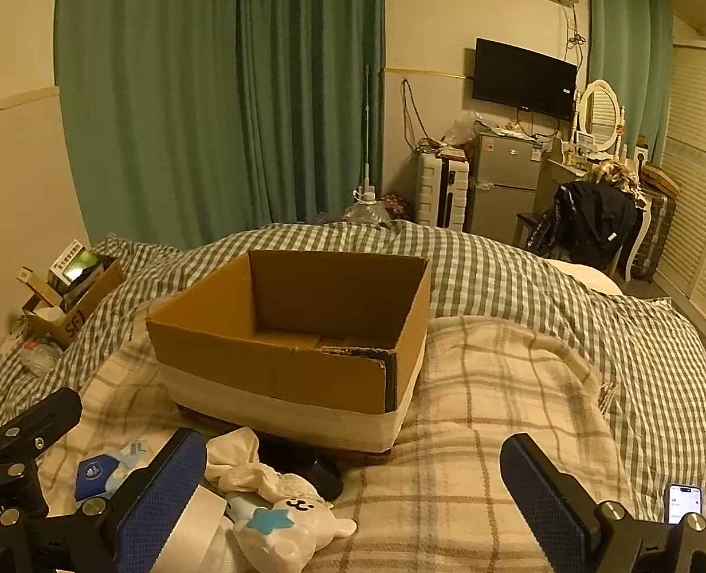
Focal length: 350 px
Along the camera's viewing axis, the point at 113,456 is 8 inches out.
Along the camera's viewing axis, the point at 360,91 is 83 inches out.
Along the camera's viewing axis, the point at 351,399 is 9 inches out.
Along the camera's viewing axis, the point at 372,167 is 92 inches out.
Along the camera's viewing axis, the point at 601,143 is 75 inches out.
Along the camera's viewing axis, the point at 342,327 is 17 inches out.
